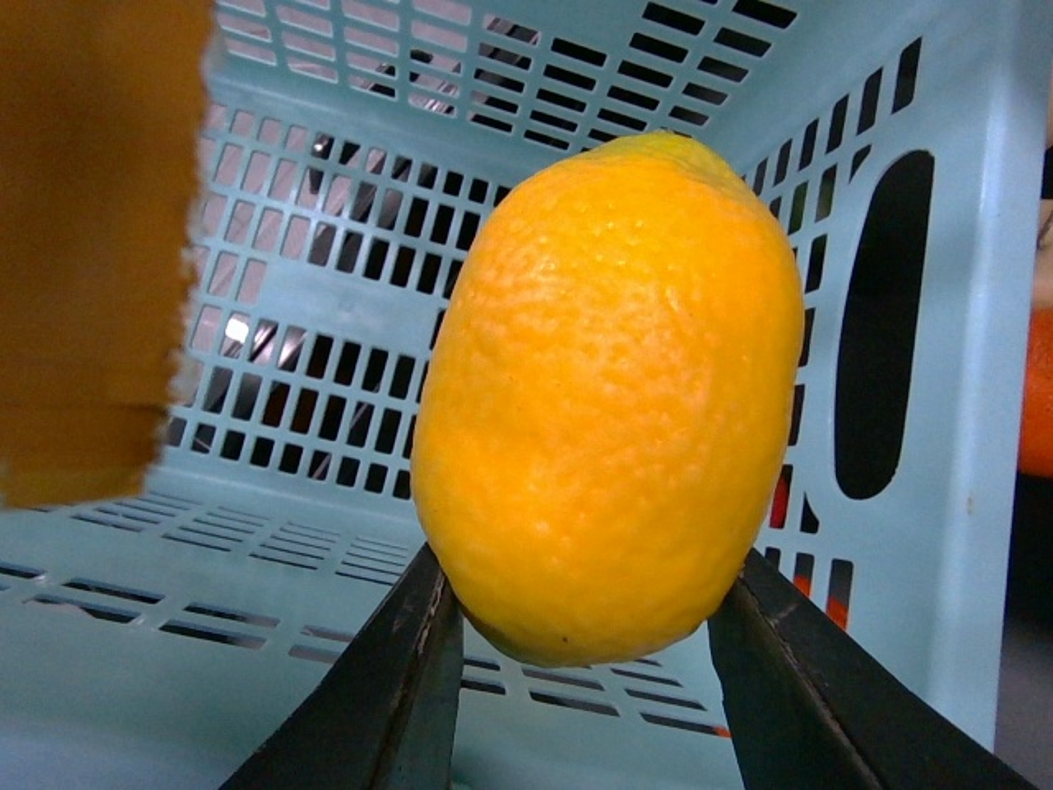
### Does a 0.1 m opening suffice to grasp the lemon across its width?
Options: Yes | No
Yes

### In this picture, how far from the camera is the lemon?
Options: 0.041 m | 0.071 m
0.071 m

### What's the overall length of the lemon?
Options: 0.074 m | 0.145 m
0.074 m

